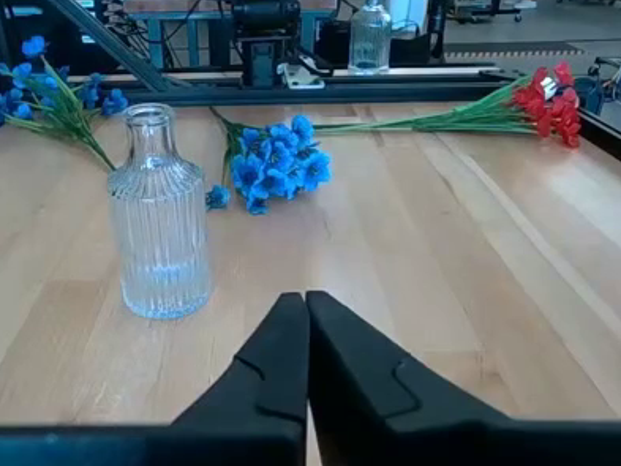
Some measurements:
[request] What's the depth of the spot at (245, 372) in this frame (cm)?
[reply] 7.0 cm.
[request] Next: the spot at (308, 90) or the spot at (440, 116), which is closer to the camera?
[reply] The spot at (440, 116).
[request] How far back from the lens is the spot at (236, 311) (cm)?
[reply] 32.4 cm.
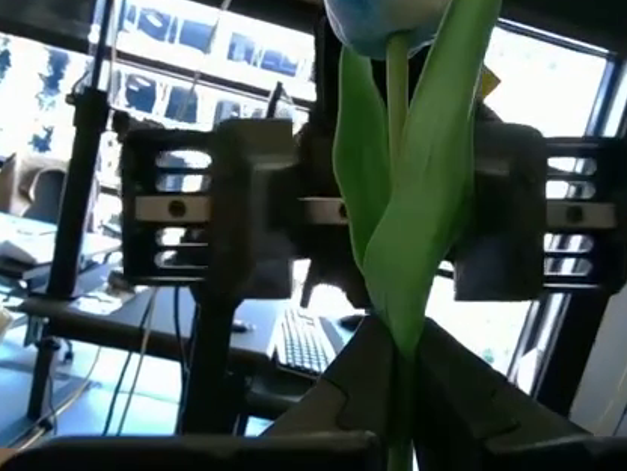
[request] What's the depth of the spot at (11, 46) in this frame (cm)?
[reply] 319.0 cm.
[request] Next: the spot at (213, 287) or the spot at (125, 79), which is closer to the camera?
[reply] The spot at (213, 287).
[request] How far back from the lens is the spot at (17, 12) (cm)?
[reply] 316.4 cm.
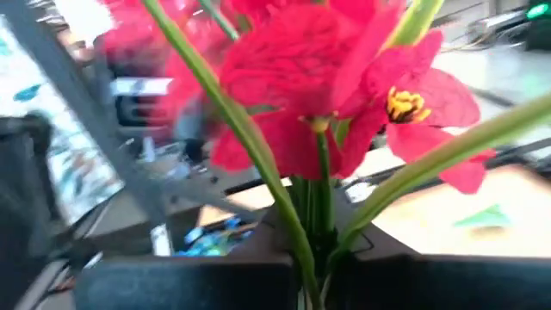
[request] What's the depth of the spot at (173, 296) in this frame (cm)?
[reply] 3.6 cm.
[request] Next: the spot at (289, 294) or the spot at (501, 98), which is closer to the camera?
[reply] The spot at (289, 294).
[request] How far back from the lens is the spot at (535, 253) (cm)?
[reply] 41.4 cm.
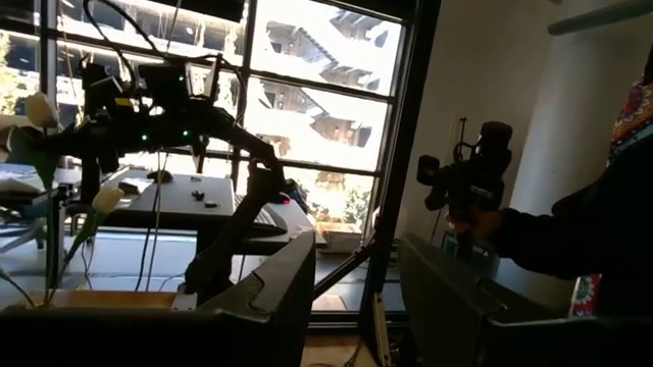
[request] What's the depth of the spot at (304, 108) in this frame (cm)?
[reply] 347.6 cm.
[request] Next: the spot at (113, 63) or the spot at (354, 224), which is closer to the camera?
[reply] The spot at (113, 63).
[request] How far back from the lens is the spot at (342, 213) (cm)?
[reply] 379.8 cm.
